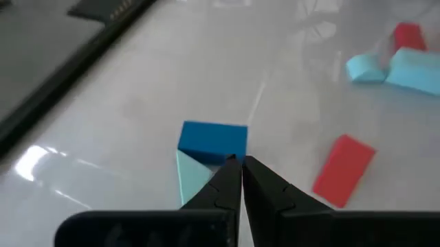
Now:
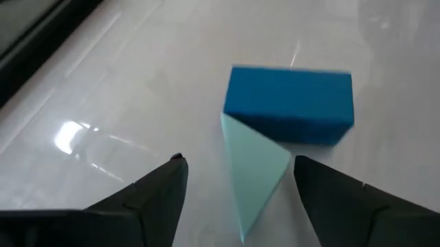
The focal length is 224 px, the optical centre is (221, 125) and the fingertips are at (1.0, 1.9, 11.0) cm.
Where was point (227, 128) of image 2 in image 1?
[179, 158]
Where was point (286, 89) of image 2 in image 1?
[213, 135]
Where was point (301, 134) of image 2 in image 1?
[218, 162]
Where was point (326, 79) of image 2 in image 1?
[234, 130]
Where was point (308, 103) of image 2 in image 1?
[224, 144]
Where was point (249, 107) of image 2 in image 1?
[192, 145]
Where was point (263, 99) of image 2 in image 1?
[200, 141]
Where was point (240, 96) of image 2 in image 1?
[188, 139]
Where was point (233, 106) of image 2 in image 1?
[183, 145]
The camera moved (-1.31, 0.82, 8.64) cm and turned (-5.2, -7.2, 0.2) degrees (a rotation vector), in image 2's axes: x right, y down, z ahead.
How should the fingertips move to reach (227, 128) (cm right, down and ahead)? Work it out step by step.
In image 1: (179, 158)
Lens distortion: small, but there's too little parallax to triangulate reliably
Estimated depth: about 9.6 cm
Right of the camera = (x - centre x) * depth / focal length = (227 - 221) * 9.6 / 224 = 0.3 cm
Down from the camera = (y - centre y) * depth / focal length = (128 - 125) * 9.6 / 224 = 0.1 cm
Offset = (right, down, depth) - fingertips = (0.3, 0.1, 9.6) - (1.0, 1.9, 11.0) = (-0.7, -1.8, -1.4) cm
Would closing now pinch that exact spot? no
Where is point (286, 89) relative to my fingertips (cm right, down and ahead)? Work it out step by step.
In image 1: (213, 135)
Lens distortion: small
With the camera's turn undone = (213, 135) rotated by (5.2, 7.2, -0.2) degrees = (241, 115)
Disparity in x = 241 - 286 = -45 px
Pixels from centre = 241 - 221 = 20 px
Depth = (focal length * move right - pixels from centre * move ahead) / disparity = (224 * (-1.31) - 20 * 8.64) / (-45) = (-293.44 - 172.8) / (-45) = -466.24 / (-45) = 10.4 cm
Right of the camera = (x - centre x) * depth / focal length = (286 - 221) * 10.4 / 224 = 3.0 cm
Down from the camera = (y - centre y) * depth / focal length = (89 - 125) * 10.4 / 224 = -1.7 cm
Offset = (right, down, depth) - fingertips = (3.0, -1.7, 10.4) - (1.0, 1.9, 11.0) = (2.0, -3.6, -0.6) cm
Would closing now pinch that exact spot? no
